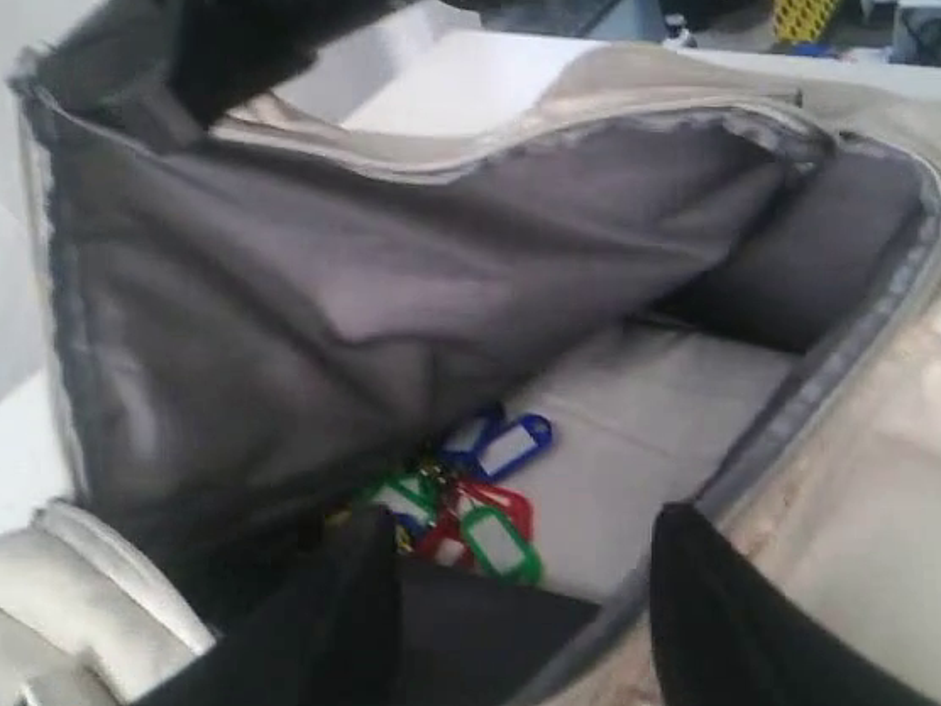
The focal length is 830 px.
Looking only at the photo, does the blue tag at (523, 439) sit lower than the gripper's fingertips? No
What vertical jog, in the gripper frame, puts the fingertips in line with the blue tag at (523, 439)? 0.109 metres down
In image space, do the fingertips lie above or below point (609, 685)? Above
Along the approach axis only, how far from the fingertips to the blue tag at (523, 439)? Approx. 0.251 metres
